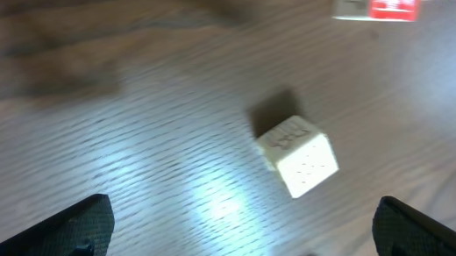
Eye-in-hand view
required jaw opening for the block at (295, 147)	3 centimeters
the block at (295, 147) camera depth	15 centimeters
